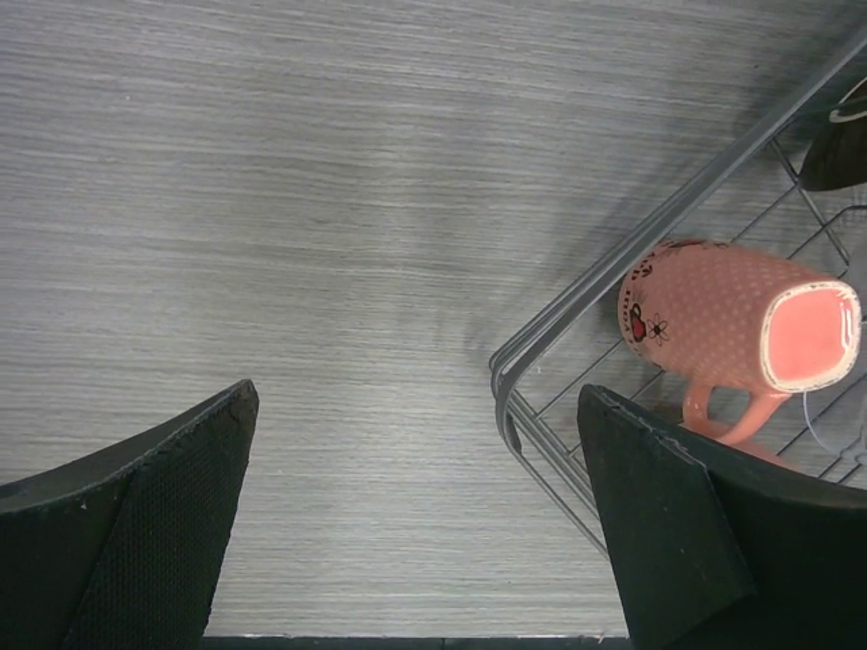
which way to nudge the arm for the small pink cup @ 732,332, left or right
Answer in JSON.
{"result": "right"}

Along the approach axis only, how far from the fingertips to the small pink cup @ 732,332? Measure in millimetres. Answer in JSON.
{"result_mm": 51}

